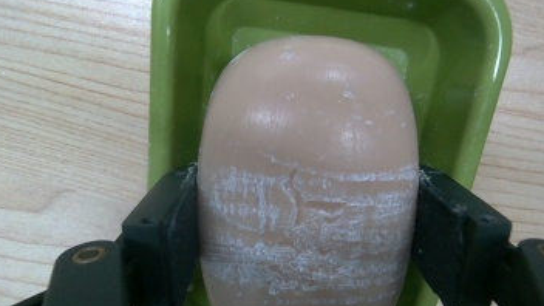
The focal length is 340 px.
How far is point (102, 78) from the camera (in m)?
0.118
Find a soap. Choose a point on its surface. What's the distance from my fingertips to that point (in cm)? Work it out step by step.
Where the fingertips would meet: pixel (308, 197), depth ≈ 11.2 cm
Soap: pixel (306, 181), depth ≈ 7.1 cm
Forward = object depth - fingertip depth = 7.1 - 11.2 = -4.1 cm
Right of the fingertips ≈ -0.4 cm
Down from the fingertips ≈ -0.6 cm
Straight-line distance = sqrt(forward^2 + right^2 + down^2) = sqrt((-4.1)^2 + (-0.4)^2 + (-0.6)^2) = 4.2 cm
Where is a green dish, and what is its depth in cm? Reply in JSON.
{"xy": [441, 33], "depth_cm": 10.4}
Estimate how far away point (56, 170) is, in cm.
12.8
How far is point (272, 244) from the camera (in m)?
0.076
